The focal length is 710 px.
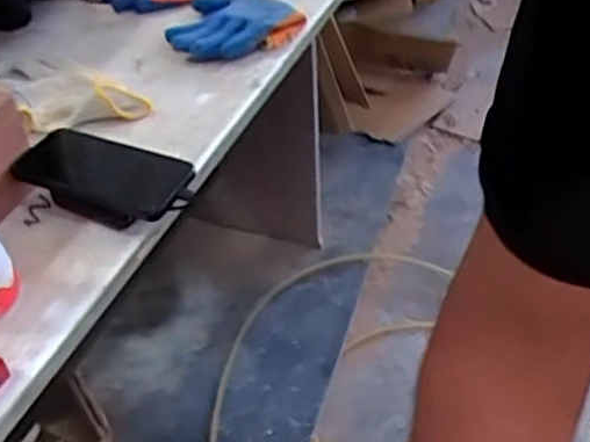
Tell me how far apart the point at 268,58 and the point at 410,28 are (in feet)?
5.306

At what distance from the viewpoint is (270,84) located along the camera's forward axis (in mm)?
815

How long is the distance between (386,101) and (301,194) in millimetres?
729

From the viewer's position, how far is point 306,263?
1.622 meters

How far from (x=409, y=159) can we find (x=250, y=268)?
58.5 cm

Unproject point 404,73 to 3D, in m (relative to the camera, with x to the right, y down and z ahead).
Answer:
(0.366, -0.493, 2.403)

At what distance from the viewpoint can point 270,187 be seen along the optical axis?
158.6cm

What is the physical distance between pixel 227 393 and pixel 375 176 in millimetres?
717

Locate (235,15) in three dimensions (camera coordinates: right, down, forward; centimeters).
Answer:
(-7.2, -24.8, 86.0)

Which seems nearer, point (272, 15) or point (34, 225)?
point (34, 225)

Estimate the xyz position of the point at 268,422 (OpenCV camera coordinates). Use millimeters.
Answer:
(-50, 382, 1351)

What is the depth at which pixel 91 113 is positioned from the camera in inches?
29.62

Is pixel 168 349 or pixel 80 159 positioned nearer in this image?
pixel 80 159

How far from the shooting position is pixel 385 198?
1825mm

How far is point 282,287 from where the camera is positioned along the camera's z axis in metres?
1.585

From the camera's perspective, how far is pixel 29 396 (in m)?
0.518

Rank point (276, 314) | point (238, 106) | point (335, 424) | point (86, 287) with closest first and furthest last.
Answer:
point (86, 287) < point (238, 106) < point (335, 424) < point (276, 314)

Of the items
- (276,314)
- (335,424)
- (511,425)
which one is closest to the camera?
(511,425)

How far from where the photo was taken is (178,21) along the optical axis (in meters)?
0.915

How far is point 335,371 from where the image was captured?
1424mm

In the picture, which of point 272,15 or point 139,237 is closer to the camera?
point 139,237

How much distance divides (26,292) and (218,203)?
90.9cm

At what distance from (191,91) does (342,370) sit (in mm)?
824
